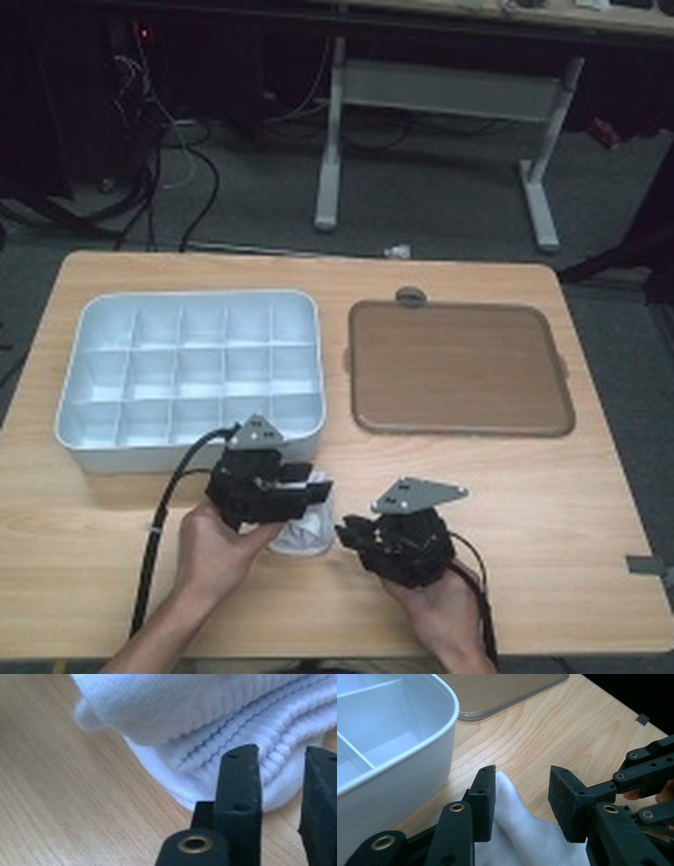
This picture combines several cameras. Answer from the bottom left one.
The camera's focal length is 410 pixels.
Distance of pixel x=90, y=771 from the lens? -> 0.171 meters.
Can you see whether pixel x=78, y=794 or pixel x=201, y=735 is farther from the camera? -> Pixel x=78, y=794.
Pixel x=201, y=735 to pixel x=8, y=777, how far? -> 0.093 meters.
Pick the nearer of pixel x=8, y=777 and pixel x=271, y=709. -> Pixel x=271, y=709.
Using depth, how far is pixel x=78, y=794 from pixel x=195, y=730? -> 0.061 meters.
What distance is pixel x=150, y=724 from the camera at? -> 0.132 meters.
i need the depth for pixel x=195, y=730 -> 0.129 meters.
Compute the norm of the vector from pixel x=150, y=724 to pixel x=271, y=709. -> 0.039 meters.
